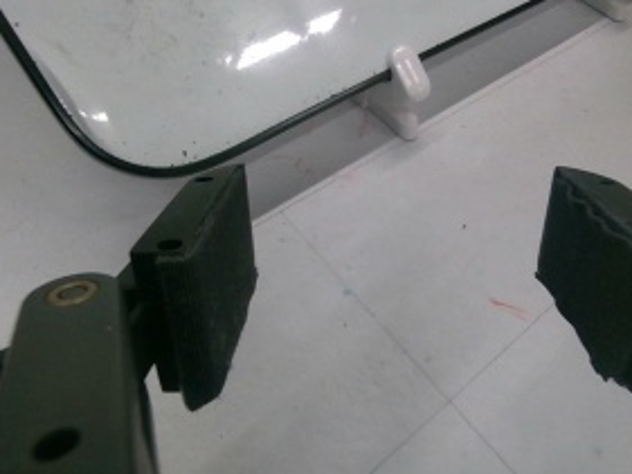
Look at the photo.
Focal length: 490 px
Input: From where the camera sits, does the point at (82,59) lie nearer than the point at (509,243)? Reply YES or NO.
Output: YES
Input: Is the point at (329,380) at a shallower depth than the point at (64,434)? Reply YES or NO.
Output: NO
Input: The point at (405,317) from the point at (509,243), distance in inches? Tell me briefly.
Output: Approximately 2 in.
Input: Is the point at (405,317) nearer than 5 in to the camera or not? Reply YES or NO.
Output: NO
